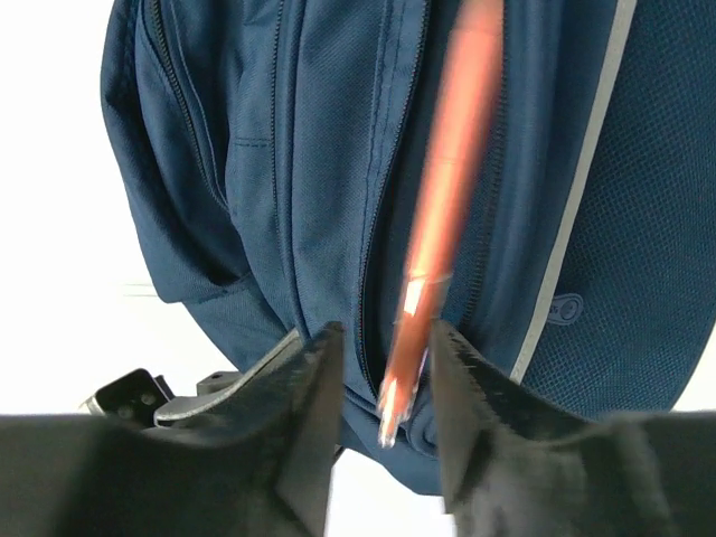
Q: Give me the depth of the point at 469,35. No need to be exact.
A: 0.14 metres
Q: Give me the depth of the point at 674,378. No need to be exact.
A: 0.20 metres
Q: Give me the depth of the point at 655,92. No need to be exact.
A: 0.17 metres
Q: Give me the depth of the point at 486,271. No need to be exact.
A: 0.18 metres
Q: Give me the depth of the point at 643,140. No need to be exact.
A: 0.17 metres
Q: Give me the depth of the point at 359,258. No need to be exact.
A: 0.20 metres
